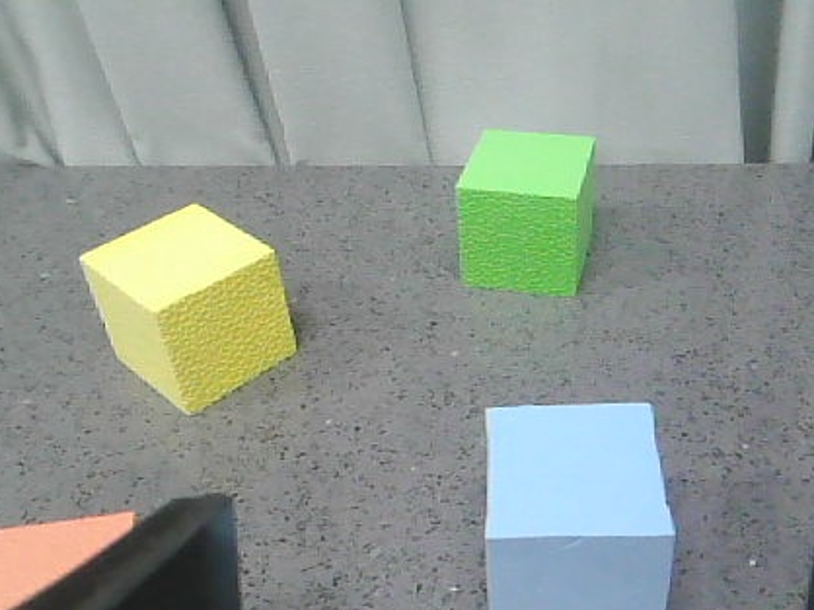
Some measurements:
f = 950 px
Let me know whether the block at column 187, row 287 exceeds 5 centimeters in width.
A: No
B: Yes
B: Yes
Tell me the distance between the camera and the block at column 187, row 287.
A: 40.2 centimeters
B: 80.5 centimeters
A: 40.2 centimeters
